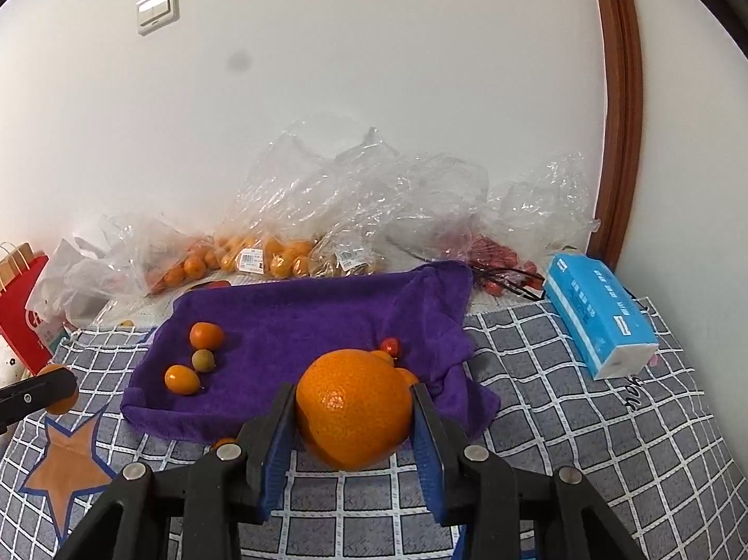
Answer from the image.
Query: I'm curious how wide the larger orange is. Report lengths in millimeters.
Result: 38 millimeters.
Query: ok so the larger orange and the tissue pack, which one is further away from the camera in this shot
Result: The tissue pack.
